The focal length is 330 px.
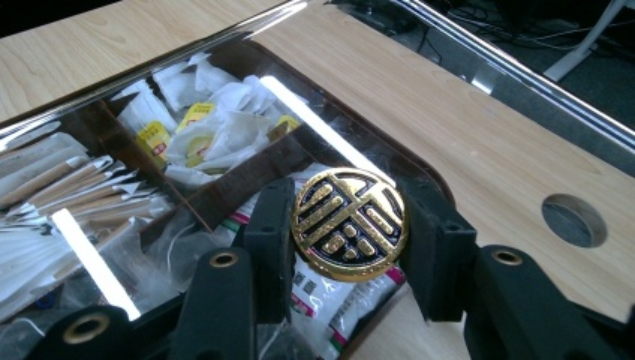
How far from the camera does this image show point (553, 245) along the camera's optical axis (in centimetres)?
25.1

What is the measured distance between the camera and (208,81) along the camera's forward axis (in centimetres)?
27.7

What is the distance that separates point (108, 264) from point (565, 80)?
1.774m

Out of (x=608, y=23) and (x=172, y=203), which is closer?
(x=172, y=203)

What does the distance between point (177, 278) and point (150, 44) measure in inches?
12.40

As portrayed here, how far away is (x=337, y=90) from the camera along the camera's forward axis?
0.343 m

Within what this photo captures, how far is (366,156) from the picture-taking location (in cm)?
23.8

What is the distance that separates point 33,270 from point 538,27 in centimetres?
204.9

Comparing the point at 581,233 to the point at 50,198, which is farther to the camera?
the point at 581,233

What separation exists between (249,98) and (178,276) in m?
0.144

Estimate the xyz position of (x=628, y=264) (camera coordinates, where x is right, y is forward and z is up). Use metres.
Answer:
(0.235, 0.245, -0.064)

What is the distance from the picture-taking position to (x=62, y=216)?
0.192 m

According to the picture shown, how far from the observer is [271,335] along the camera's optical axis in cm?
15.3

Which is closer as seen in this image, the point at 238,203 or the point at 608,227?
the point at 238,203

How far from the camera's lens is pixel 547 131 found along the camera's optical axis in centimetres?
32.3

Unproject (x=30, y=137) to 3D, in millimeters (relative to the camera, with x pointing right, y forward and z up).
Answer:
(-197, 222, 29)

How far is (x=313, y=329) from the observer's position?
0.165 m

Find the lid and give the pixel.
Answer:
(150, 186)
